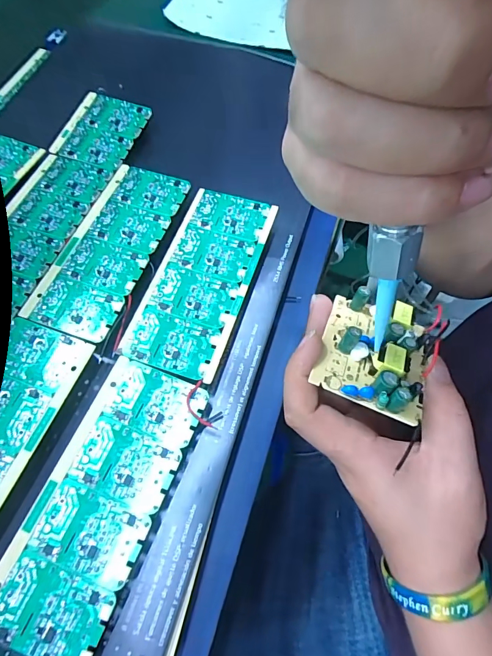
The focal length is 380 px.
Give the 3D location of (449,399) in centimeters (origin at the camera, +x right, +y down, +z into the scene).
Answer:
(10.5, 3.7, 19.5)

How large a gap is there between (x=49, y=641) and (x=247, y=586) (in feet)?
0.823

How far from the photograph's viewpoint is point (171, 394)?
215 mm

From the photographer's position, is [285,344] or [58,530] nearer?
[58,530]

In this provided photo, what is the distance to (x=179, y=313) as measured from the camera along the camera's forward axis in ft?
0.774

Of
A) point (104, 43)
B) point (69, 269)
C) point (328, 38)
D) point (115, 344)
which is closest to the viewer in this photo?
point (328, 38)

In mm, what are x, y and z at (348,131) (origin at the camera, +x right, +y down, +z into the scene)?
(25, -47, 92)

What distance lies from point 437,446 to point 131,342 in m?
0.176

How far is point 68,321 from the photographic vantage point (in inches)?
9.17

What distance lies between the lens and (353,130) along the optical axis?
91mm

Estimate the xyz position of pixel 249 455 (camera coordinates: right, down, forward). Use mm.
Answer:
(2, 79, 236)

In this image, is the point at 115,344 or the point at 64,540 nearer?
the point at 64,540

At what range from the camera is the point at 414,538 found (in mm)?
184

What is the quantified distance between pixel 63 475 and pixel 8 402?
55mm

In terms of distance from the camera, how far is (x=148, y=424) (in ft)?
0.682

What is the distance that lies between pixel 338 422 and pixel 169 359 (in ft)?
0.332

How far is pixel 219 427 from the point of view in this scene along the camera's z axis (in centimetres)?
22.2

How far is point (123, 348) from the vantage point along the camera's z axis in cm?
22.6

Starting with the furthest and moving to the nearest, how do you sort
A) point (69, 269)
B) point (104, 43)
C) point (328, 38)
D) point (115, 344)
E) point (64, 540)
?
point (104, 43), point (69, 269), point (115, 344), point (64, 540), point (328, 38)

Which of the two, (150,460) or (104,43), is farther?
(104,43)

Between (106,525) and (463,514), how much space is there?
171 mm

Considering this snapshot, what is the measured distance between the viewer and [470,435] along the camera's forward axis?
18.8cm

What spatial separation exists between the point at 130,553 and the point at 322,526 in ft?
0.796
